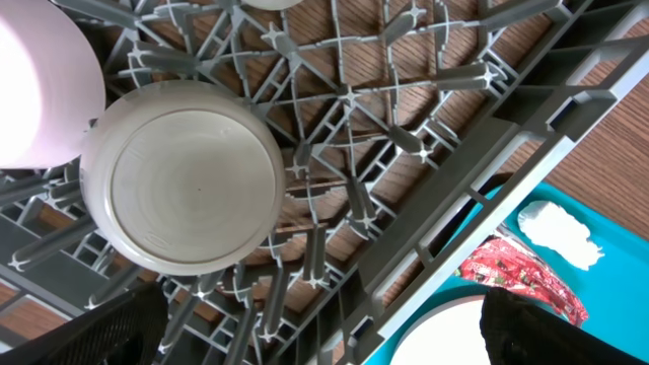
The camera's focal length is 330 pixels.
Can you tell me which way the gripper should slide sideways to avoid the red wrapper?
Left
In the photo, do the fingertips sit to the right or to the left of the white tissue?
Left
